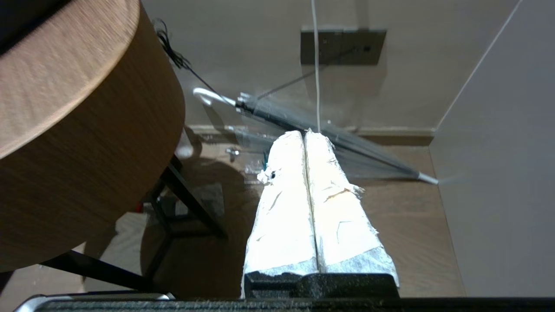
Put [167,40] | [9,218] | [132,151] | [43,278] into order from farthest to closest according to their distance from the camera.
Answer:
[43,278], [167,40], [132,151], [9,218]

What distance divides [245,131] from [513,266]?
26.40 inches

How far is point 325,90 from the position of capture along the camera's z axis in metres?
0.72

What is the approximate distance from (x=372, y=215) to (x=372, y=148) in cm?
18.7

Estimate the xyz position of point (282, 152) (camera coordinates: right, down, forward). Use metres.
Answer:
(0.001, -0.002, 0.105)

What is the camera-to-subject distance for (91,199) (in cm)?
29.8

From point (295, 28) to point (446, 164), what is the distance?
0.53 m

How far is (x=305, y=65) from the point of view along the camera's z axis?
0.65 metres

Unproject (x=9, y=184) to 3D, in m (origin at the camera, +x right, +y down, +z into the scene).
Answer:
(-0.224, 0.022, 0.228)

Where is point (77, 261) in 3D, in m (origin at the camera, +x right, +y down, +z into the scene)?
(-0.331, 0.171, 0.452)

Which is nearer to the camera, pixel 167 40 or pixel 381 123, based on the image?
pixel 167 40

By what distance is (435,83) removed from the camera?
663mm

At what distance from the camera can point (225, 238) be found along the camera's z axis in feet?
2.54

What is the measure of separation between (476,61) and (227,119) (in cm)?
64.4

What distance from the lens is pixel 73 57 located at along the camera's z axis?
0.28 meters

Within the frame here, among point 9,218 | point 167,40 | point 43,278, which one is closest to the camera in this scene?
point 9,218

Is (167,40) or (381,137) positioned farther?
(381,137)

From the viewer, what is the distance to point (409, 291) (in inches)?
27.11

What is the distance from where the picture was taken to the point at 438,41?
0.56 meters

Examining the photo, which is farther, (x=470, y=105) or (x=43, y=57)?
(x=470, y=105)

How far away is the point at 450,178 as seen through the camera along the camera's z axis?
2.371 ft

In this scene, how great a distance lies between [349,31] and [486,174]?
0.41 meters

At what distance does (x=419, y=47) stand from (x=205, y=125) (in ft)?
2.07
